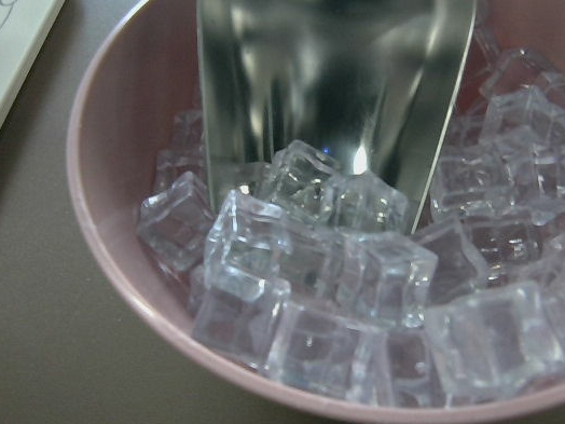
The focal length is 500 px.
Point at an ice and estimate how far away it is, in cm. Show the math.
Location: (177, 218)
Endpoints: (150, 247), (207, 204)
Apparent size = √((207 - 150)² + (247 - 204)²) = 71 px
Actual size ≈ 2.6 cm
Depth = focal length × actual size / apparent size = 500 × 2.6 / 71 = 18.3 cm
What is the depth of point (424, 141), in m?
0.201
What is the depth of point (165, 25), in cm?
19.5
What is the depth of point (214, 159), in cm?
19.1
